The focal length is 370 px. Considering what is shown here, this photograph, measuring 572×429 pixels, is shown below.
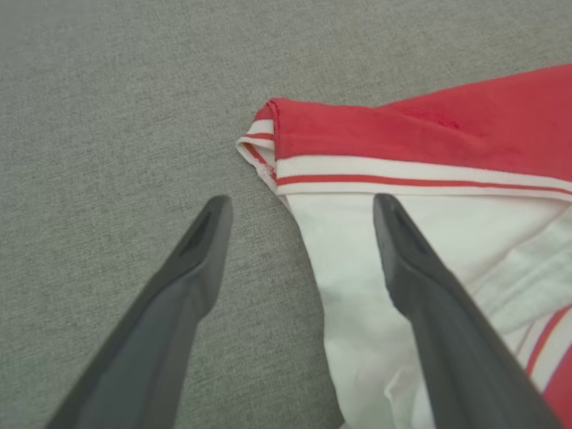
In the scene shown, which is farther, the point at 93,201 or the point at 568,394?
the point at 93,201

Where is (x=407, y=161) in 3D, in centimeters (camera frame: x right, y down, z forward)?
(5.9, -2.5, 17.2)

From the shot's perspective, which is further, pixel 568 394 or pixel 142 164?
pixel 142 164

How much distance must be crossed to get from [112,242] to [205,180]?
5.3 centimetres

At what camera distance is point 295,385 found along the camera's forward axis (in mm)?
156

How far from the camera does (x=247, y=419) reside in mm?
153

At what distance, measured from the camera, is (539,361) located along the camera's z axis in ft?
0.48

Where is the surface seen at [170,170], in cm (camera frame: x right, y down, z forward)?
(-5.9, -2.3, 18.5)

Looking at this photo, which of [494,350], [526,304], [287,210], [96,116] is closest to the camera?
[494,350]

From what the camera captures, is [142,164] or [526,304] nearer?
[526,304]

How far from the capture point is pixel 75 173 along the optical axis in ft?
0.61

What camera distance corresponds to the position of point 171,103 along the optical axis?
0.20 meters

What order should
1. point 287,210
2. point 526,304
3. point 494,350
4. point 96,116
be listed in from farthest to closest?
point 96,116
point 287,210
point 526,304
point 494,350

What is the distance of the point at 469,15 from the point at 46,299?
28.4cm

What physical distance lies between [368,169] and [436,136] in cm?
3.9

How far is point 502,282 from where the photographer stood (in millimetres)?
144

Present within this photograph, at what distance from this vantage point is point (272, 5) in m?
0.23

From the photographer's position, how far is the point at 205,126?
0.19 m

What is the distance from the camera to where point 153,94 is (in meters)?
0.20

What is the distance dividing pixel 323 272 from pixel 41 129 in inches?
6.85

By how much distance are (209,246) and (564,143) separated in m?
0.19

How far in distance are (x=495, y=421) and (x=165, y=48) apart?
0.23 metres

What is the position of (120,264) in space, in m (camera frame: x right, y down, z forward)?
(-0.077, 0.023, 0.171)
